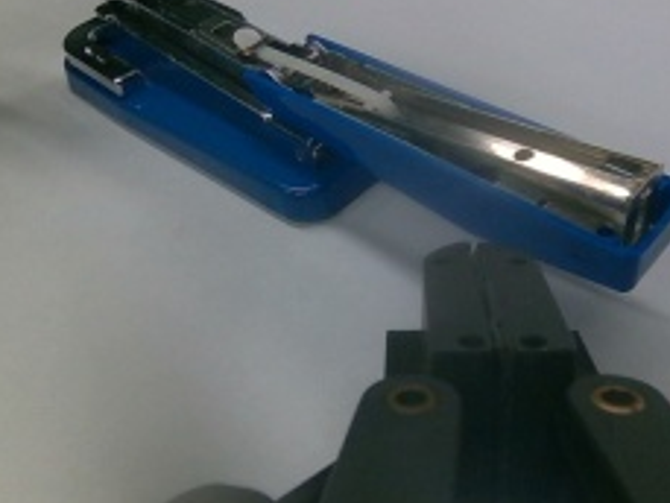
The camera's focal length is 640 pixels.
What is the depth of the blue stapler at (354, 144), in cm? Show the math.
True size ≈ 4.3 cm
Endpoints: (324, 218), (387, 66)
Size in the image = √((387 − 324)² + (218 − 66)²) = 165 px
Distance = focal length × true size / size in the image = 640 × 4.3 / 165 = 16.7 cm
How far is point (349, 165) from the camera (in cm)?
17.3
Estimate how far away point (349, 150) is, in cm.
15.8
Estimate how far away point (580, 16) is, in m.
0.24
